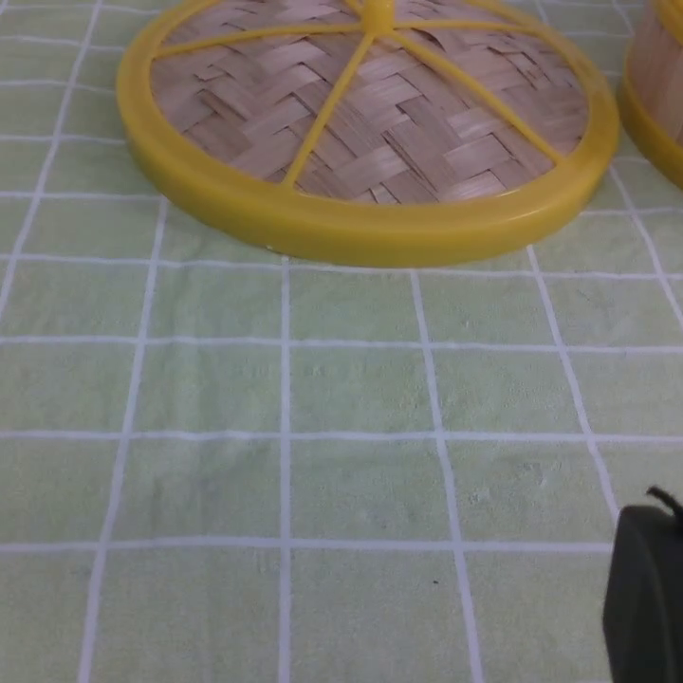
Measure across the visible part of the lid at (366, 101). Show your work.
Real span ≈ 18.5 cm
Edges: (156, 101), (587, 101)
Apparent span = 587 - 156 = 431 px
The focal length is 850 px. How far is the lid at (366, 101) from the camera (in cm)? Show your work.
Depth = focal length * real span / apparent span = 850 * 18.5 / 431 = 36.5 cm
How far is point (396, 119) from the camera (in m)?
0.34
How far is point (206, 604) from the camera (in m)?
0.22
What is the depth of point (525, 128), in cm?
34.8
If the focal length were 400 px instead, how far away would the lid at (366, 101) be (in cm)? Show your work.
Depth = focal length * real span / apparent span = 400 * 18.5 / 431 = 17.2 cm
